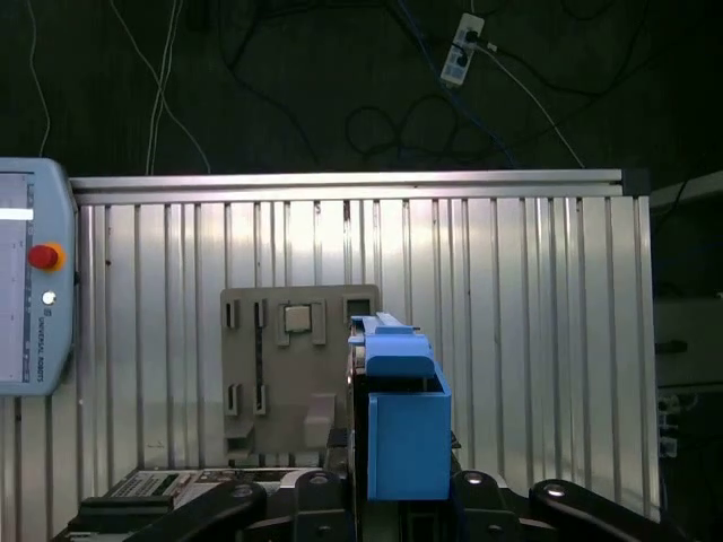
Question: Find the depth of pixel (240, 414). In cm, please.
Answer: Maybe 58 centimetres.

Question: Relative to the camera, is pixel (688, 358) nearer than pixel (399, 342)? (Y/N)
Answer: N.

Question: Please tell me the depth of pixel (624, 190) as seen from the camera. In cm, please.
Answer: Pixel (624, 190) sits about 61 centimetres away.

